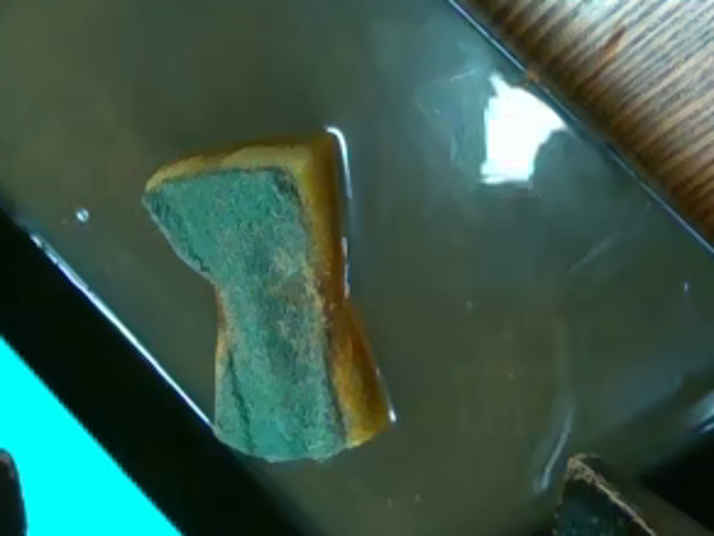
**Question:** Which of these two is further from the camera: the surface at (145, 351), the surface at (360, 187)? Return JSON.
**Answer:** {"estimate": "surface at (145, 351)"}

**Question:** From this vantage point, how far off is the black tray at (588, 282) in meters? Return JSON.
**Answer:** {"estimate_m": 0.217}

**Question:** Would the surface at (570, 512) be more than 0.06 m from the camera in this shot? Return JSON.
**Answer:** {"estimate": true}

**Question:** Tell me how far into the scene the surface at (338, 248) sits, measured from the camera. Answer in meters. Return JSON.
**Answer:** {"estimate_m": 0.236}

**Question:** I'm trying to tell which is farther from the camera, the surface at (304, 441) or the surface at (297, 505). Return JSON.
**Answer:** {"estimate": "surface at (297, 505)"}

**Question:** How far is the surface at (211, 338) from where the picture was taken in meters? Return JSON.
**Answer:** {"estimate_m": 0.275}

